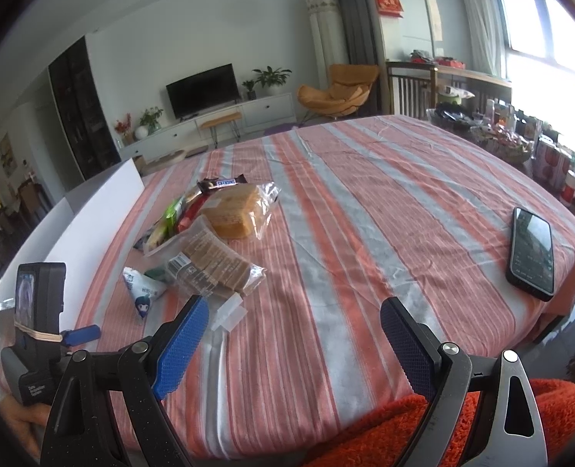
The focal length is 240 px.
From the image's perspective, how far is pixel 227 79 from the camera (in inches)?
93.91

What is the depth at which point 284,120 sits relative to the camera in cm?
268.8

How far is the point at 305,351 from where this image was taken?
0.591 feet

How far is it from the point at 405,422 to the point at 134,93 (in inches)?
138.24

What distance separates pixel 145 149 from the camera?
2.529 meters

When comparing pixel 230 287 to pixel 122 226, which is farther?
pixel 122 226

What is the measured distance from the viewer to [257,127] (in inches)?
105.26

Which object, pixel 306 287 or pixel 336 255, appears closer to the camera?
pixel 306 287

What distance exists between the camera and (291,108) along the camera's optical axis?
262.4 cm

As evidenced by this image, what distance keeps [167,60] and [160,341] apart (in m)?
3.298

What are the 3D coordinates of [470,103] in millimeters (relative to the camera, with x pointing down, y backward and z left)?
(-1441, -1734, -2012)

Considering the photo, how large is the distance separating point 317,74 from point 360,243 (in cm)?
303.3

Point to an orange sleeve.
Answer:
(392, 440)

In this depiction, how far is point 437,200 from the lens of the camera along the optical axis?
29.8 cm

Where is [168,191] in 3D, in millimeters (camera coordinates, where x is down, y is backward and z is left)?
(-100, -508, 284)

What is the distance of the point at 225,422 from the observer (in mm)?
138

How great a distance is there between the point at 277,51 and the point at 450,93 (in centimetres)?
206.1

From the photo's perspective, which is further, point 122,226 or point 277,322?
point 122,226
